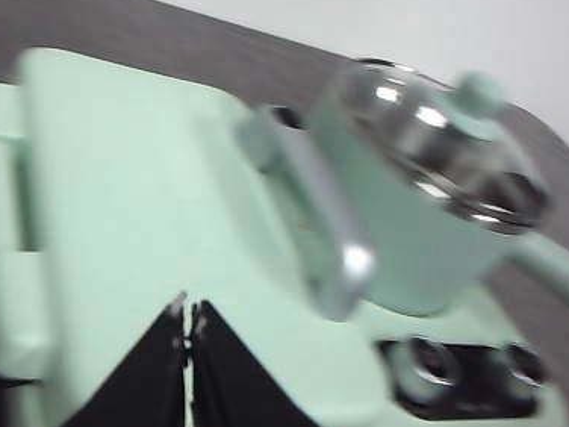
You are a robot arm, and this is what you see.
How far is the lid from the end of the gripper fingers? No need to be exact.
~13 in.
